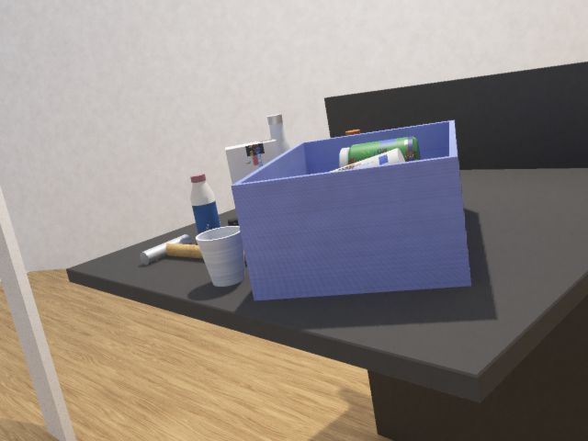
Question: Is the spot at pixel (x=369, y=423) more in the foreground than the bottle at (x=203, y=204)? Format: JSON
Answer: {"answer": false}

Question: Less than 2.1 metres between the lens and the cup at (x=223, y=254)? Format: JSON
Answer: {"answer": true}

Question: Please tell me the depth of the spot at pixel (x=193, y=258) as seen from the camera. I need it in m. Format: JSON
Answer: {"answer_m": 1.112}

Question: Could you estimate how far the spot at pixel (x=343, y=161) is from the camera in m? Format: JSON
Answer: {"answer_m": 0.966}

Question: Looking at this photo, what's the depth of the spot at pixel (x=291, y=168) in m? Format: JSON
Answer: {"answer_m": 1.060}

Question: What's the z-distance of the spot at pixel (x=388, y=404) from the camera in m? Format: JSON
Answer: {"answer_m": 1.922}

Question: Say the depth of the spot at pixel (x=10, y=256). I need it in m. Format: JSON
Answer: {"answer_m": 2.071}

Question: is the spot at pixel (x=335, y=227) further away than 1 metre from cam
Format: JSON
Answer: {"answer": false}

